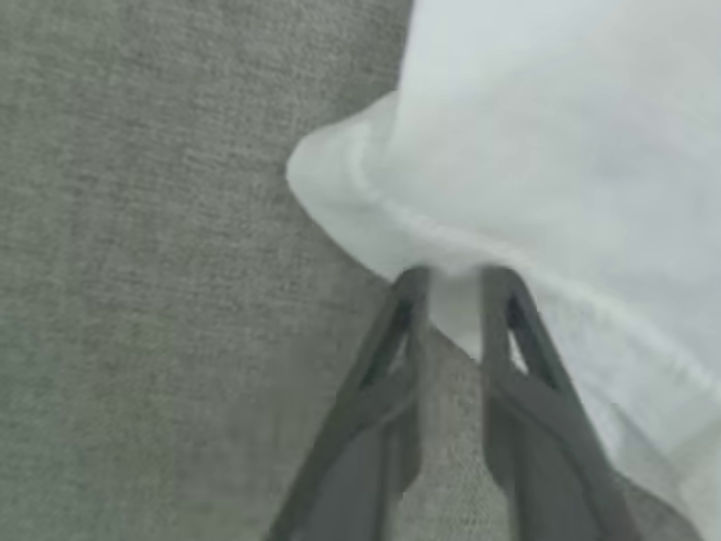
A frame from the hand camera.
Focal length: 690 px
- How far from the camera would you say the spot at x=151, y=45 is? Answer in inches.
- 3.9 inches.
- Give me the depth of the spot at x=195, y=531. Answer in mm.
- 115 millimeters.
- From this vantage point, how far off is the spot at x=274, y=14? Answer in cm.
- 10.3 centimeters.
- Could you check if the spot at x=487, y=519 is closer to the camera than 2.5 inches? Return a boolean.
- False
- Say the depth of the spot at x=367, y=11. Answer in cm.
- 10.5 centimeters.
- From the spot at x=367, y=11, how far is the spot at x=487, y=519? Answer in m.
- 0.087 meters.
